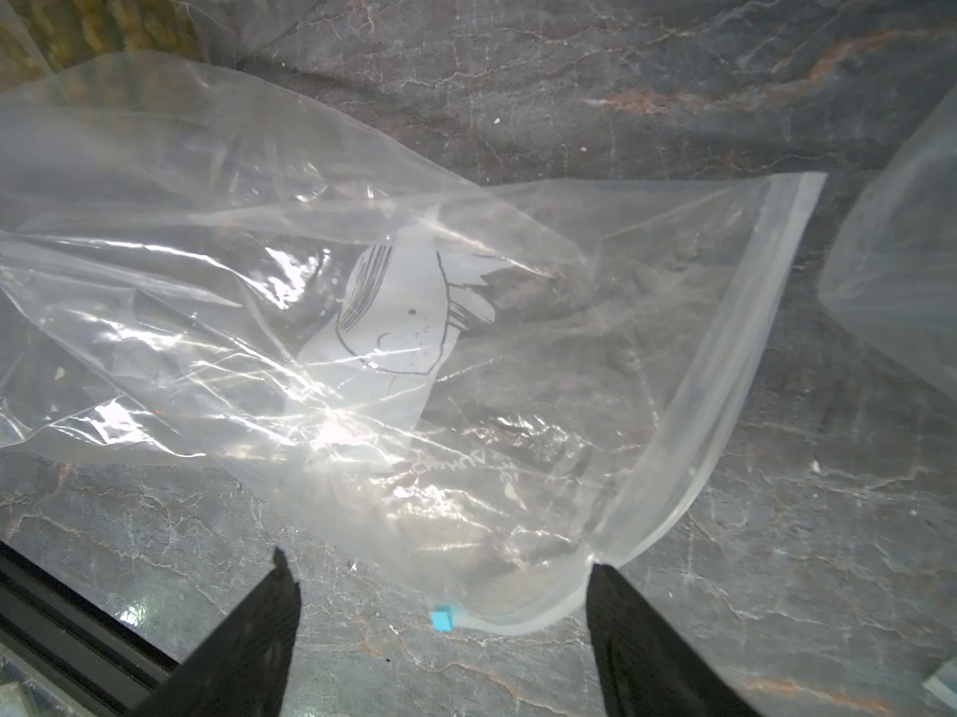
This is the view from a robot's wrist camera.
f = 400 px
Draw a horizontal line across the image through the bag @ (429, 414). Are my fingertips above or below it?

below

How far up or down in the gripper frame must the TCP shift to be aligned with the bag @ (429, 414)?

3.4cm down

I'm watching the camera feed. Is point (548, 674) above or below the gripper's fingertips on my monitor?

below

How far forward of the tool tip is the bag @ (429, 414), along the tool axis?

11.6cm

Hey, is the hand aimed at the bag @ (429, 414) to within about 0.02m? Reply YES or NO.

NO

